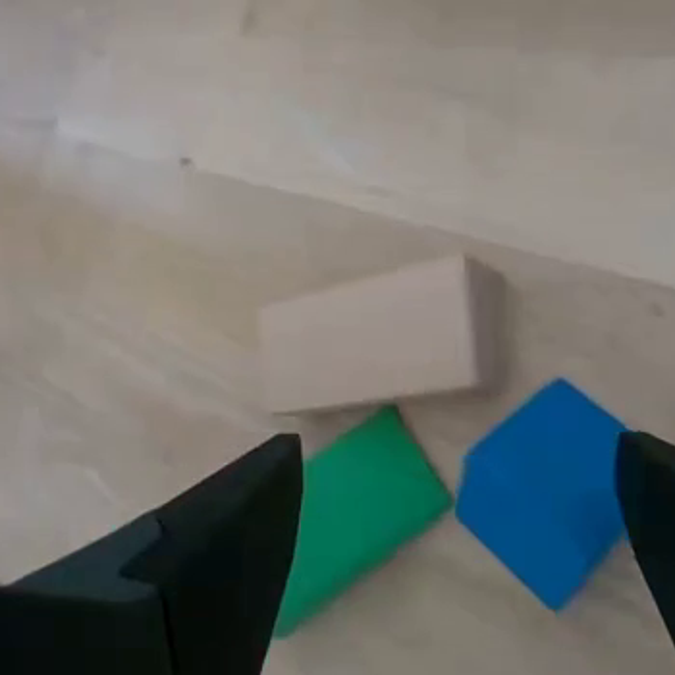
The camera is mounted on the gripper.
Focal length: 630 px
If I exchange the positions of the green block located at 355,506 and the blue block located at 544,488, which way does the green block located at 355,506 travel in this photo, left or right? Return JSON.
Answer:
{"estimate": "right"}
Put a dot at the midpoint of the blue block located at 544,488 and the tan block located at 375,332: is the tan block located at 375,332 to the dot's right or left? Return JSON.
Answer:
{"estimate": "left"}
